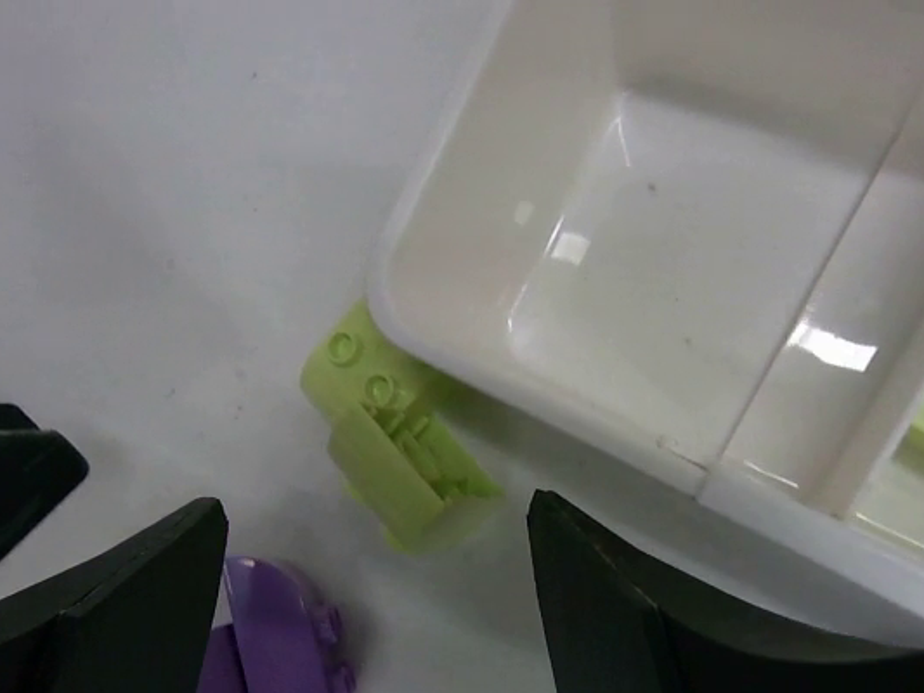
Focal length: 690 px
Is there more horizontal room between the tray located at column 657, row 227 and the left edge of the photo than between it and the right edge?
yes
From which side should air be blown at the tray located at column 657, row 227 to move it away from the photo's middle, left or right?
left
